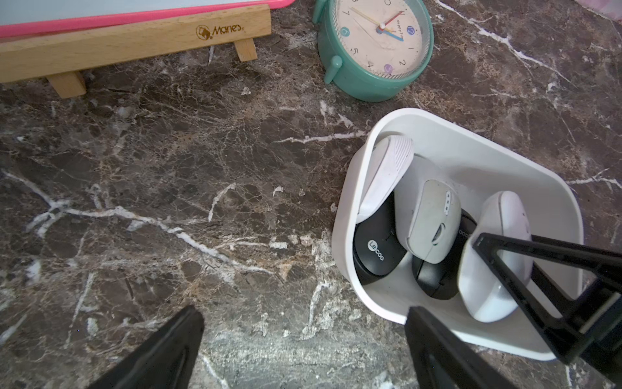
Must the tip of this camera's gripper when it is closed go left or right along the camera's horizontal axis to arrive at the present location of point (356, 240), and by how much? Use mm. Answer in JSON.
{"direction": "right", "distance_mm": 48}

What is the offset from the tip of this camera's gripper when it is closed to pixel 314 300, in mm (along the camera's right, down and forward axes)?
(10, 48, 119)

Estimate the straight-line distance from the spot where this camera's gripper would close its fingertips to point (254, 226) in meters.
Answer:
0.13

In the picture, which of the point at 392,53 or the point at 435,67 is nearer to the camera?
the point at 392,53

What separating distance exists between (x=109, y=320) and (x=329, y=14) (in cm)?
32.1

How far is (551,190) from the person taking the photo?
0.738 ft

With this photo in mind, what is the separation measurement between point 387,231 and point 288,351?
0.14m

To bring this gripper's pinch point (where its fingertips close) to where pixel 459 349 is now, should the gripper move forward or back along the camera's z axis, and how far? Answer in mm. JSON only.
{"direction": "back", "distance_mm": 25}

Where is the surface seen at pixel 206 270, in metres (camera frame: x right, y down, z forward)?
(-0.087, 0.064, 0.196)

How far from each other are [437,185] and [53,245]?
0.33 meters

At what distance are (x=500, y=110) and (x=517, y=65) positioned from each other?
81mm

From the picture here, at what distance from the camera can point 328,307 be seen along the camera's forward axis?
216 mm

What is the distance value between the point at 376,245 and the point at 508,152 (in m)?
0.15

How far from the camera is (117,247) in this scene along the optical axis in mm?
183

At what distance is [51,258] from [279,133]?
0.21 m

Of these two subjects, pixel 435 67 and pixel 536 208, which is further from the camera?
pixel 435 67

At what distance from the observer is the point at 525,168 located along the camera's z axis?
215mm

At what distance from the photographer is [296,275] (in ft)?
0.70

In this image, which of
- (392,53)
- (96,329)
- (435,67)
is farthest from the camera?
(435,67)

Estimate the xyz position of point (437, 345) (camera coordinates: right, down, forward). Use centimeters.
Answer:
(4.8, 5.0, 7.7)

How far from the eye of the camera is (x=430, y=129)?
20.0 centimetres

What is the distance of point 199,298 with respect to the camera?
19.2 centimetres

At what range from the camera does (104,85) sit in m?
0.20

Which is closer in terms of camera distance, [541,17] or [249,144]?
[249,144]

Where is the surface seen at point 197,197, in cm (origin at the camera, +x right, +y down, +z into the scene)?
(-9.8, 0.3, 20.2)

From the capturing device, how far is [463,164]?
233 millimetres

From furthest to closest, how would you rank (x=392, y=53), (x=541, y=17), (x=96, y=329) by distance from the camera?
(x=541, y=17) > (x=392, y=53) > (x=96, y=329)
